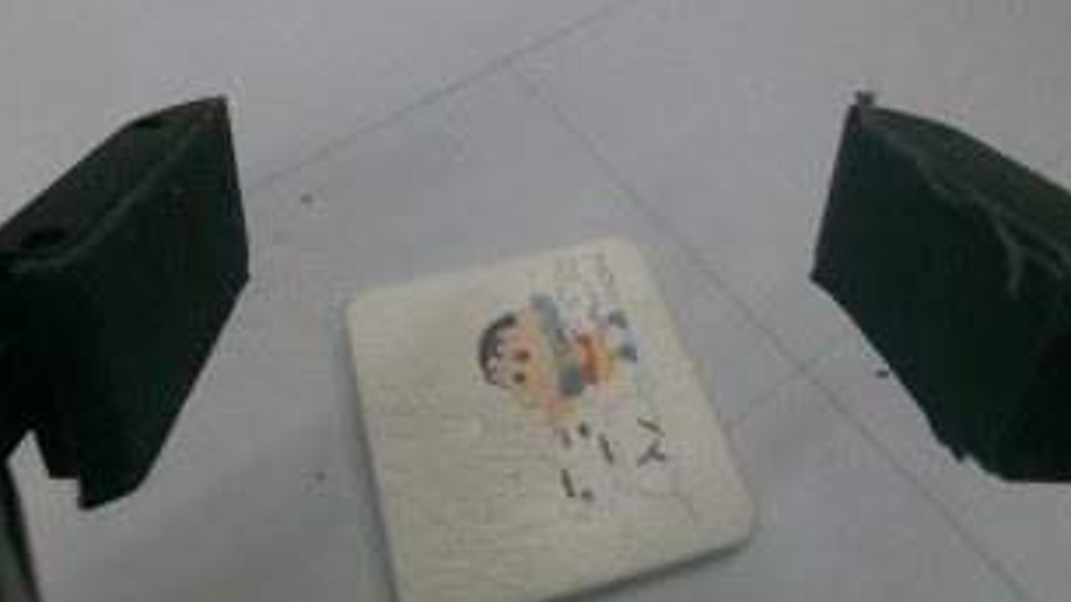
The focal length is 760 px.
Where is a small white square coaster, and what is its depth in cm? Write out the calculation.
Position in the image: (547, 428)
Edges: (372, 469), (704, 396)
Apparent span = sqrt((704 - 372)**2 + (469 - 396)**2) = 340 px
True span ~ 5.9 cm
Depth = focal length * true span / apparent span = 760 * 5.9 / 340 = 13.2 cm
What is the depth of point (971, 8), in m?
0.193
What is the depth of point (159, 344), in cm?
8.1
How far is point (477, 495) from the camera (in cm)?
12.4
